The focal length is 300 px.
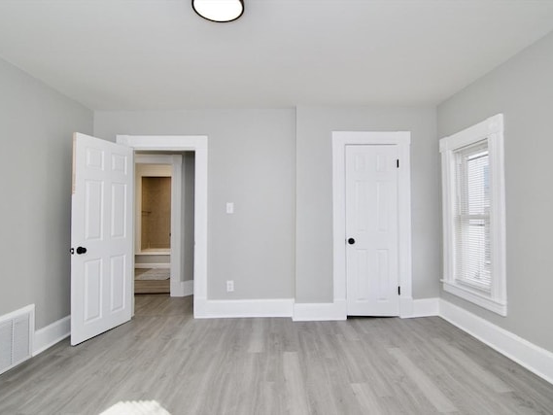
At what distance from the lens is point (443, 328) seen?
3126 millimetres

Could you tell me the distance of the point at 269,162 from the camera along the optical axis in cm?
370

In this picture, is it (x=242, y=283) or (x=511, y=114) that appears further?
(x=242, y=283)

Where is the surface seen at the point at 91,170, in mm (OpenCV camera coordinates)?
(-1885, -378, 3101)

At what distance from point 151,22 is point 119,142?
201 centimetres

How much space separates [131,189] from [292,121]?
6.88ft

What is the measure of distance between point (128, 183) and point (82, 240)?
0.87 meters

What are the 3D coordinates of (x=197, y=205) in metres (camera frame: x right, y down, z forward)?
(-0.95, -0.02, 3.66)

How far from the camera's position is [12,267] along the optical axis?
254 centimetres

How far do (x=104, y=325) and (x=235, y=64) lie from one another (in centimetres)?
292

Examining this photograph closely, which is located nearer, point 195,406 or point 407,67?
point 195,406

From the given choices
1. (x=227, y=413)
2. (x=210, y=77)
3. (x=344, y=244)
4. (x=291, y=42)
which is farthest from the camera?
(x=344, y=244)

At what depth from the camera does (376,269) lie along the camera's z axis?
354cm

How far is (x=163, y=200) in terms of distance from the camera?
8.18 m

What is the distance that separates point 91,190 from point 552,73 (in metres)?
4.08

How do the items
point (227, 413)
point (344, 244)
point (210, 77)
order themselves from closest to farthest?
point (227, 413) → point (210, 77) → point (344, 244)

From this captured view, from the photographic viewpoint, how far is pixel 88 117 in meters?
3.62

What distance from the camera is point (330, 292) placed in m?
3.50

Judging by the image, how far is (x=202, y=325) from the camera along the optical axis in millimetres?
3380

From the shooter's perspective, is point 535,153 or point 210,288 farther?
point 210,288

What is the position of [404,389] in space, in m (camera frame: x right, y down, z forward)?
(0.90, 1.27, 2.08)

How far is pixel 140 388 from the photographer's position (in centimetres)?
215

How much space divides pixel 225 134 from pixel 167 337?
2357 mm
